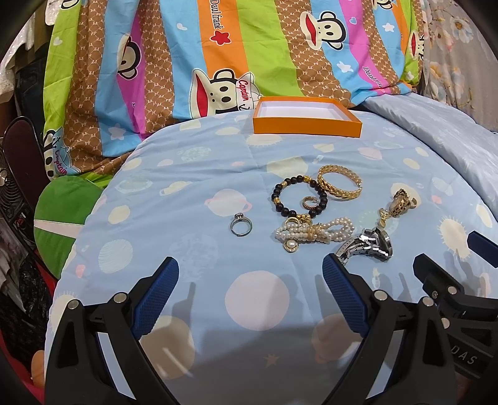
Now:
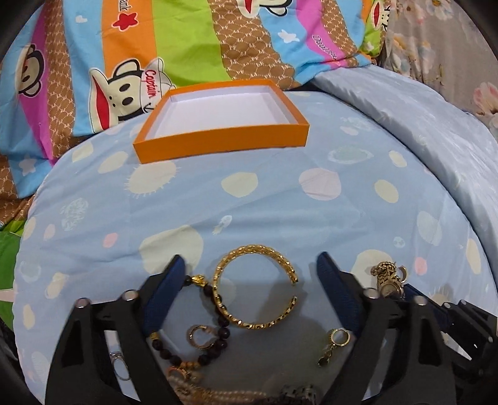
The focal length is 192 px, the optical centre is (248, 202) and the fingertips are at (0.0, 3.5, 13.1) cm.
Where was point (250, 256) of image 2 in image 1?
[333, 173]
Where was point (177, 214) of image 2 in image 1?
[289, 154]
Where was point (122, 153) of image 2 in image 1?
[233, 128]
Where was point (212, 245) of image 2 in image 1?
[313, 166]
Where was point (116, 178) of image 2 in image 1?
[234, 139]
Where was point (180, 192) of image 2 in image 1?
[287, 146]
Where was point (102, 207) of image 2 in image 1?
[226, 150]
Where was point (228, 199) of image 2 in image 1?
[319, 151]
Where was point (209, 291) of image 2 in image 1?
[313, 183]
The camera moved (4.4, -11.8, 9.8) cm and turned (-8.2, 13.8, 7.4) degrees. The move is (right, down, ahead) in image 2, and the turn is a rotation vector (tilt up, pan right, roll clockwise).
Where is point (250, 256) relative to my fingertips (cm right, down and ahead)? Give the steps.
In image 1: (333, 173)
Lens distortion: small
With the camera's turn undone = (333, 173) rotated by (8.2, -13.8, -7.4) degrees = (278, 140)
Parallax in y = 140 - 256 = -116 px
Pixels from centre = 140 - 202 = -62 px
Depth = (focal length * move down - pixels from centre * move ahead) / parallax = (192 * (-11.8) - (-62) * 9.8) / (-116) = (-2265.6 - (-607.6)) / (-116) = -1658 / (-116) = 14.3 cm
Right of the camera ≈ 0.1 cm
Down from the camera ≈ 4.2 cm
Offset = (right, down, depth) - fingertips = (0.1, 4.2, 14.3) - (0.0, 3.5, 13.1) = (0.1, 0.7, 1.2) cm
Between the fingers? maybe
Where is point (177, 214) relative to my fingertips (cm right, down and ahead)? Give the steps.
In image 1: (289, 154)
Lens distortion: small
With the camera's turn undone = (289, 154) rotated by (8.2, -13.8, -7.4) degrees = (235, 123)
Parallax in y = 123 - 214 = -91 px
Pixels from centre = 123 - 202 = -79 px
Depth = (focal length * move down - pixels from centre * move ahead) / parallax = (192 * (-11.8) - (-79) * 9.8) / (-91) = (-2265.6 - (-774.2)) / (-91) = -1491.4 / (-91) = 16.4 cm
Right of the camera ≈ -6.4 cm
Down from the camera ≈ 1.1 cm
Offset = (right, down, depth) - fingertips = (-6.4, 1.1, 16.4) - (0.0, 3.5, 13.1) = (-6.4, -2.4, 3.3) cm
Between the fingers? no
